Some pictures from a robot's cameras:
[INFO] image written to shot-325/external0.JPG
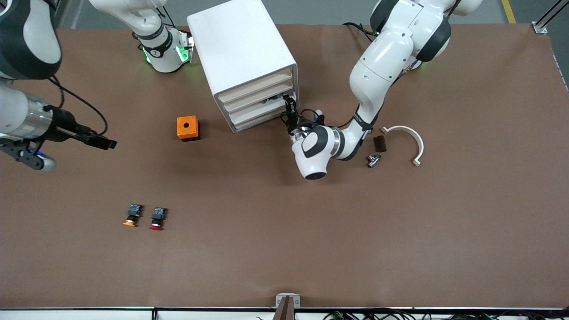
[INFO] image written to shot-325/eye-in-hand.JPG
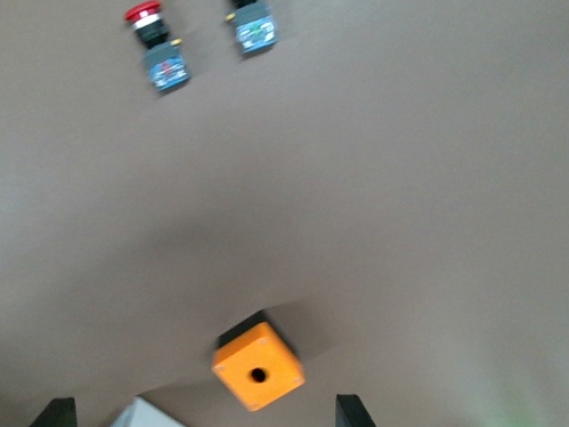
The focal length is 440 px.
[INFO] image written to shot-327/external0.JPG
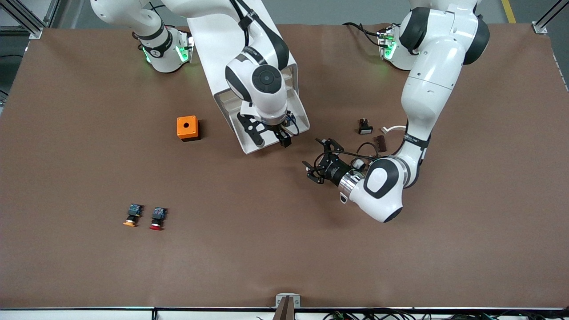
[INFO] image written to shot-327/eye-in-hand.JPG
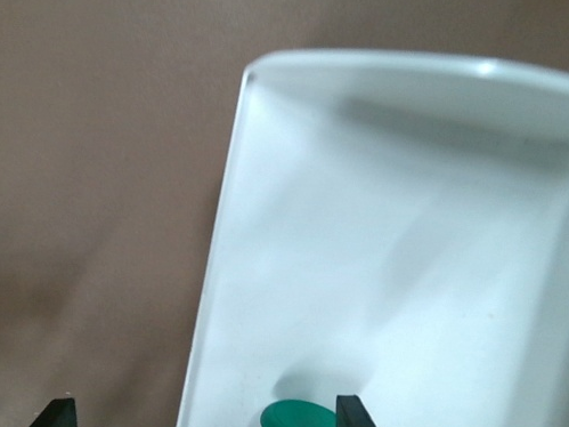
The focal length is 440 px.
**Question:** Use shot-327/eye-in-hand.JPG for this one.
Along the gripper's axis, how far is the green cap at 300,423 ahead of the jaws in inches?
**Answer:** 0.6 inches

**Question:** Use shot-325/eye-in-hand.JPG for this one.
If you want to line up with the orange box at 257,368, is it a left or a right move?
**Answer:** Right

